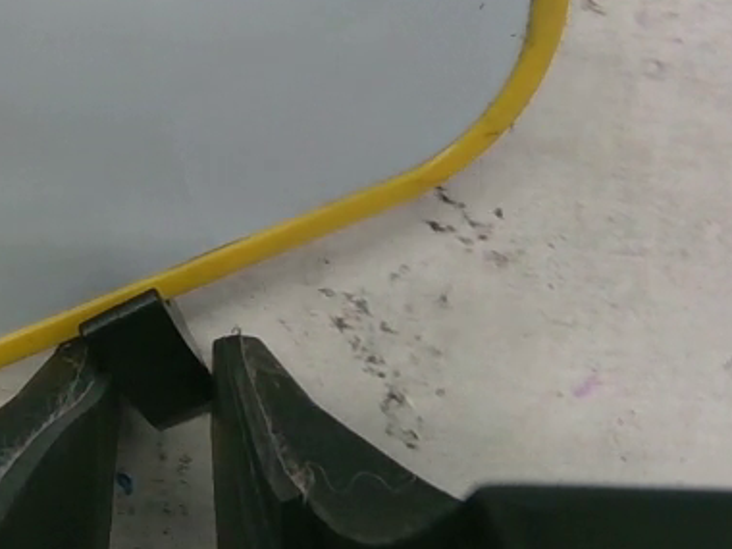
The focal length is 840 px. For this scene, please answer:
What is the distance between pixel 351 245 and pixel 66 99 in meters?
0.060

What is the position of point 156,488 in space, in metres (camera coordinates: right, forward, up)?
(-0.037, 0.144, -0.038)

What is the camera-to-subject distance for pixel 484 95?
170 millimetres

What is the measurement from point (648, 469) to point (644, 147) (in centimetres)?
6.1

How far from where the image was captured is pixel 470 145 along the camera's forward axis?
16.8 centimetres

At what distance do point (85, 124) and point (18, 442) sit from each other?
0.267 ft

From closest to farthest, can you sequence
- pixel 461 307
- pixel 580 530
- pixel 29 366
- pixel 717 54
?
pixel 580 530, pixel 29 366, pixel 461 307, pixel 717 54

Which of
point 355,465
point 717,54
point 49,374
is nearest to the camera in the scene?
point 355,465

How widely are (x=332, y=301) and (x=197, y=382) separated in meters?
0.032

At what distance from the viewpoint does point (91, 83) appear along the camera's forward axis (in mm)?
151

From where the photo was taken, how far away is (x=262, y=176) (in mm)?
156

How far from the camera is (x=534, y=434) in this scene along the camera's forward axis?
0.533 feet

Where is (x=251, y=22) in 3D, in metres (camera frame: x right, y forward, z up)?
(-0.022, 0.160, 0.049)

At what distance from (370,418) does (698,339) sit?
0.064m

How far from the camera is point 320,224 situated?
15.8cm

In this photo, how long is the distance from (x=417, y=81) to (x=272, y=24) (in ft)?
0.099

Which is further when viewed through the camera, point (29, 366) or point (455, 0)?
point (455, 0)

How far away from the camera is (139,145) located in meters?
0.151

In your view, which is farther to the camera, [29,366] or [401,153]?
[401,153]

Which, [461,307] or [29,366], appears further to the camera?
[461,307]

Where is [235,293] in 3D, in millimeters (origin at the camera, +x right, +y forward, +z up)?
(-24, 153, -4)

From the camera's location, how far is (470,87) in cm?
16.9

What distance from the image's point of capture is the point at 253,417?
10.0 centimetres
